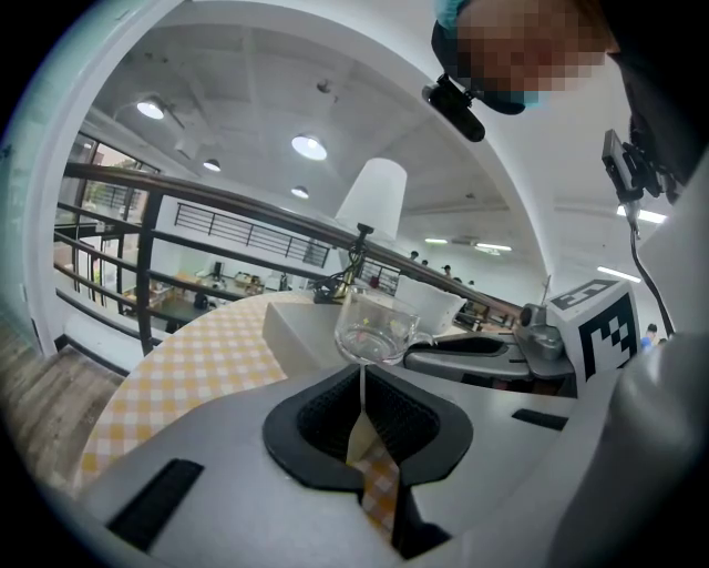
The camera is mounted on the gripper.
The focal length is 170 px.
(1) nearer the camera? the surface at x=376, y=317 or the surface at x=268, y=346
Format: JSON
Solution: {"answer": "surface at x=376, y=317"}
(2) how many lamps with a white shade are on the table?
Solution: one
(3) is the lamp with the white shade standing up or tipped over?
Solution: standing up
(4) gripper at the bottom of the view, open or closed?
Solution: The gripper's jaw tips look closed together.
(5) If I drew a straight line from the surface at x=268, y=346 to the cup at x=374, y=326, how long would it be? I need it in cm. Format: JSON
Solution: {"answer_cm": 13.8}
